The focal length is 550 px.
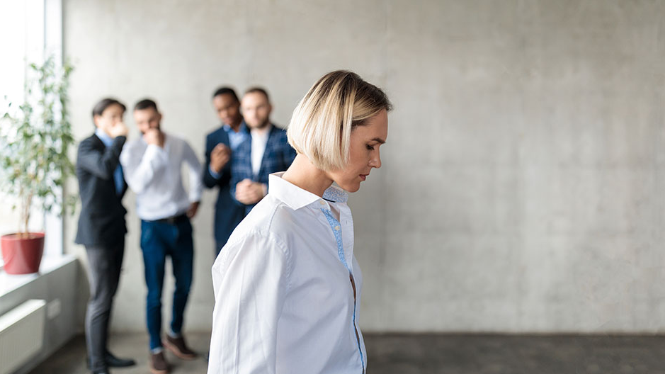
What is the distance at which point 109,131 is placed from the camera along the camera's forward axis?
328cm

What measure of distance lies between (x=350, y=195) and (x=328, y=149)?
3.14 meters

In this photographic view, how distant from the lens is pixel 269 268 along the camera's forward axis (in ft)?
3.29

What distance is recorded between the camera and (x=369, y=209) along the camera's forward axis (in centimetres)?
424

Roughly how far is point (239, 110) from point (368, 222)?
1.32 metres

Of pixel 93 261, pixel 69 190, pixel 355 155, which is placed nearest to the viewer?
pixel 355 155

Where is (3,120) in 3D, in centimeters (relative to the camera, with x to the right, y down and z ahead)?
(-199, -41, 334)

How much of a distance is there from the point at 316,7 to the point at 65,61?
187cm

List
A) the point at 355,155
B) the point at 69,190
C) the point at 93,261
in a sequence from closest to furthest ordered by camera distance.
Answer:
the point at 355,155, the point at 93,261, the point at 69,190

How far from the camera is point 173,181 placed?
3.59m

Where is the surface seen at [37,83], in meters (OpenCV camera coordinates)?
(-2.03, -0.71, 3.79)

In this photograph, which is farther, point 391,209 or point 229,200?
point 391,209

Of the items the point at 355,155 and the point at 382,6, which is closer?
the point at 355,155

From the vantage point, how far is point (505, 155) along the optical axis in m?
4.26

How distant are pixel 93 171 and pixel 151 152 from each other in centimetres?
39

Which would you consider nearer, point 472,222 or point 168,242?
point 168,242

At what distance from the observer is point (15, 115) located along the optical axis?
3.33 m

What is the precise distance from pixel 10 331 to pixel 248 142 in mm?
1703

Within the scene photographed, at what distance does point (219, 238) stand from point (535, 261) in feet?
7.98

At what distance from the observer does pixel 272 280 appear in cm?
100

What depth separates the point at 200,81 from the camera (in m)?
4.13

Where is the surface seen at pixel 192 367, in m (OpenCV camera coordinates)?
(-0.91, 1.17, 3.58)

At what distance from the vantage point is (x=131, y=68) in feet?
13.4
